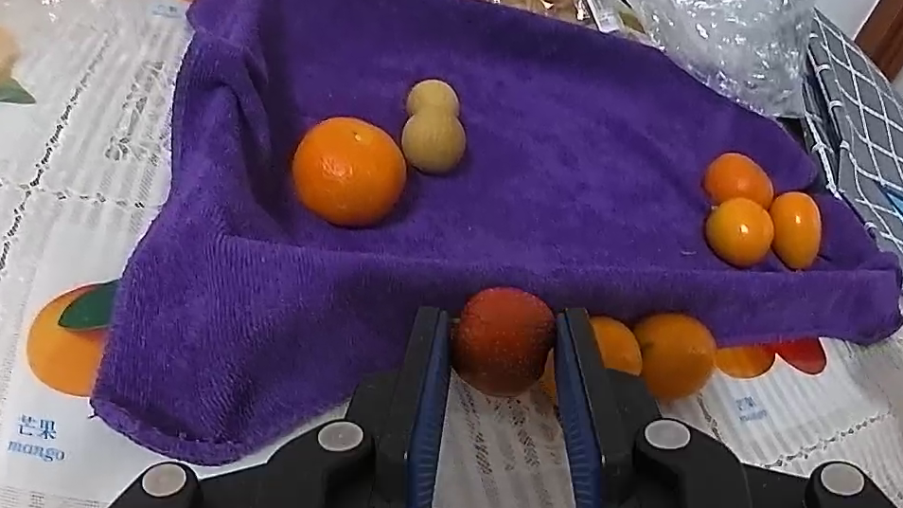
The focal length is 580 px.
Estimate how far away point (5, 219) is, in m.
0.14
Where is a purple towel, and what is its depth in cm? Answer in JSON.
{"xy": [557, 126], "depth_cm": 31.6}
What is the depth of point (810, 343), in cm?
25.6
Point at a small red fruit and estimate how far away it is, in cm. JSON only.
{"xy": [502, 339], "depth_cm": 11.4}
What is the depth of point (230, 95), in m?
0.18
